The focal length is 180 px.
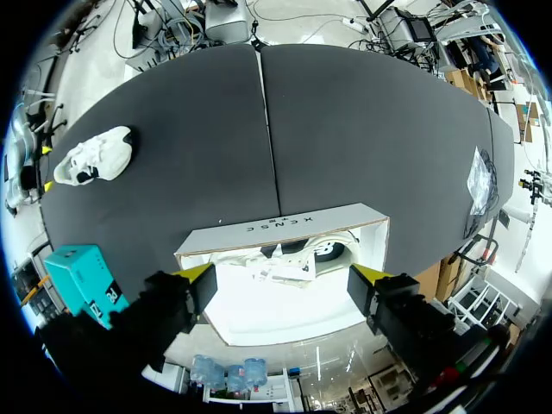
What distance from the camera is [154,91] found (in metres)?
0.269

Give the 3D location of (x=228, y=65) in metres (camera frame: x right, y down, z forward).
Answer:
(-0.104, -0.276, 0.278)

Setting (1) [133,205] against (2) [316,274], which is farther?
(1) [133,205]

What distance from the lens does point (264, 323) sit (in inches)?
15.96

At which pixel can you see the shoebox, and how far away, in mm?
(285, 228), 311 mm

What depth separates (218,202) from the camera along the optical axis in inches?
13.64

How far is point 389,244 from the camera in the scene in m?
0.420

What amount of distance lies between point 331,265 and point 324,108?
30.0cm

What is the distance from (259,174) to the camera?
34.2 centimetres

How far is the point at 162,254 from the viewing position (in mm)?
362

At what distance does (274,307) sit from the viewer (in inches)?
16.43

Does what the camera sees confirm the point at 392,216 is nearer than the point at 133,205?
No

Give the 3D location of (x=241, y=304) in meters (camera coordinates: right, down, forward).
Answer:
(-0.097, 0.253, 0.393)

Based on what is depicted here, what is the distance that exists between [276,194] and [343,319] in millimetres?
363

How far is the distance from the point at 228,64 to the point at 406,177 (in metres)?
0.487

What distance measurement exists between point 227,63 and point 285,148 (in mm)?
222

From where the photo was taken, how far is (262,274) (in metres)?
0.291

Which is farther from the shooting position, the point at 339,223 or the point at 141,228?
the point at 141,228
